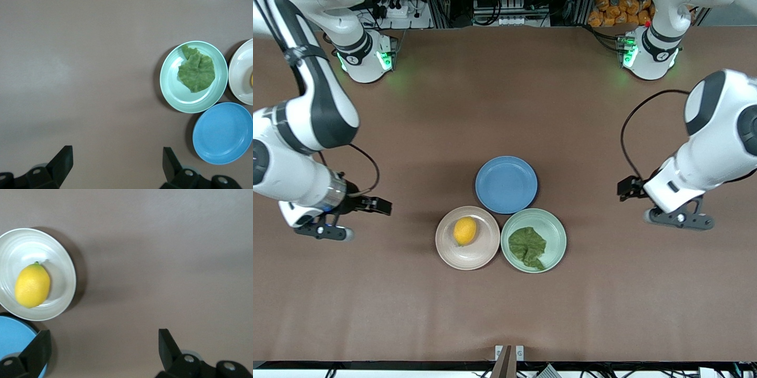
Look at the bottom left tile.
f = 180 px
the lemon @ (32, 285), width 76 mm
the depth at the lemon @ (32, 285)? 340 mm
